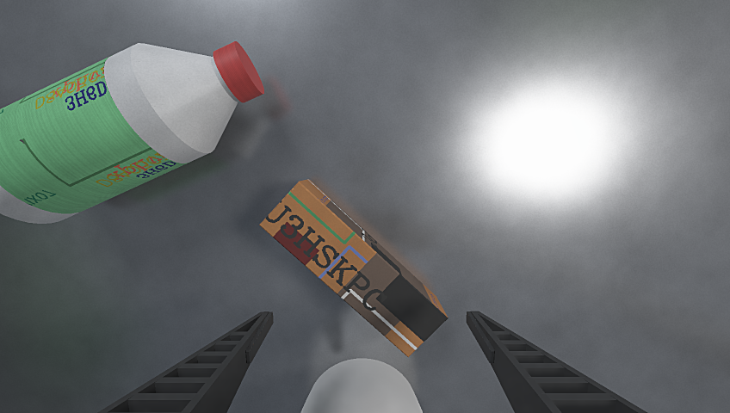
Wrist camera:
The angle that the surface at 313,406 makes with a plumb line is 5°.
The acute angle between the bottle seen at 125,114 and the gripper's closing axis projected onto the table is 23°.
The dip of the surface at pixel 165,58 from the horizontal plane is 46°.
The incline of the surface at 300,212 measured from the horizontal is 0°.
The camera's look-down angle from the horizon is 83°.
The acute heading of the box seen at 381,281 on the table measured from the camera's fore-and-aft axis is 47°.
